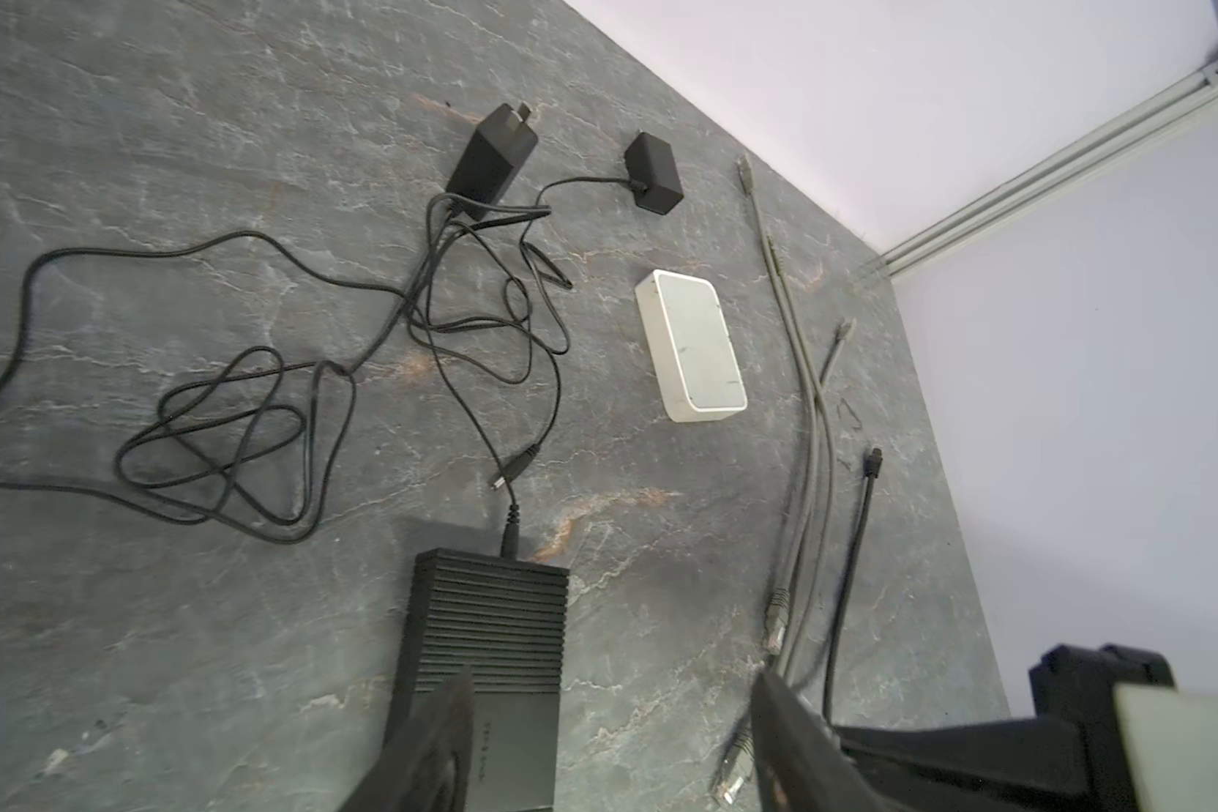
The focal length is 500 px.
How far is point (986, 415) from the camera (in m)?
0.687
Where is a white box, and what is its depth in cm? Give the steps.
Position in the image: (681, 315)
Endpoints: (671, 271), (710, 419)
Size in the image = √((710 - 671)² + (419 - 271)²) = 153 px
Physical size ≈ 10.9 cm
Depth = focal length × physical size / size in the image = 500 × 10.9 / 153 = 35.6 cm
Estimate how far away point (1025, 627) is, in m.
0.614
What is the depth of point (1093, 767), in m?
0.148
